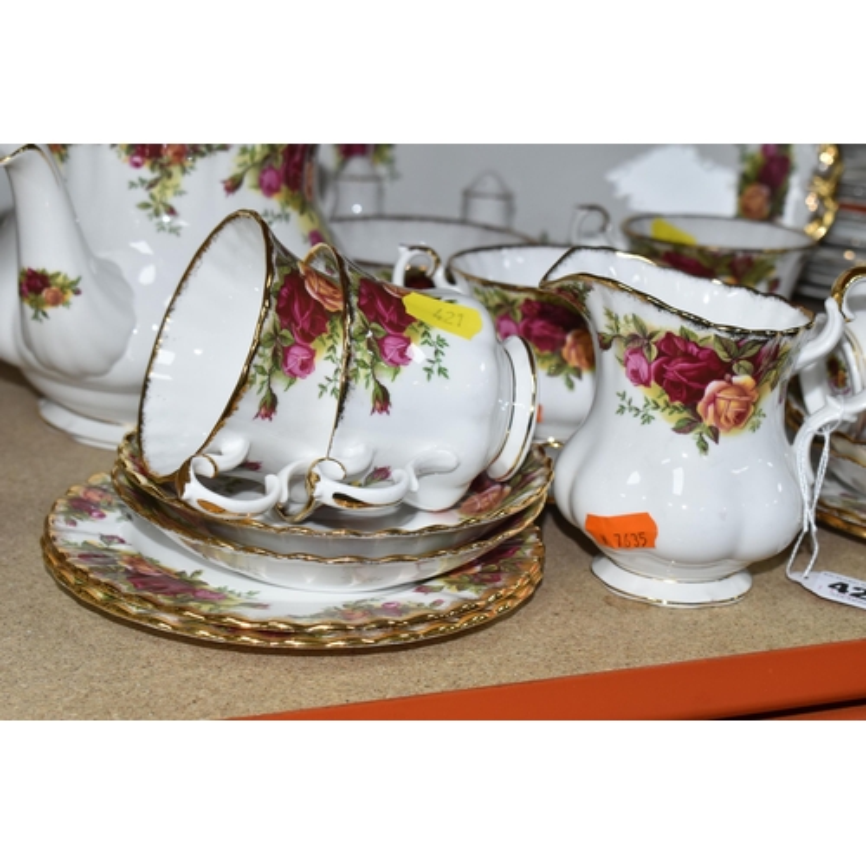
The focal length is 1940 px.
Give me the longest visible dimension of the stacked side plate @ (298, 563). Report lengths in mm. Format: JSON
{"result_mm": 158}
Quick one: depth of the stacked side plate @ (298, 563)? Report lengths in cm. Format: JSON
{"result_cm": 60.8}
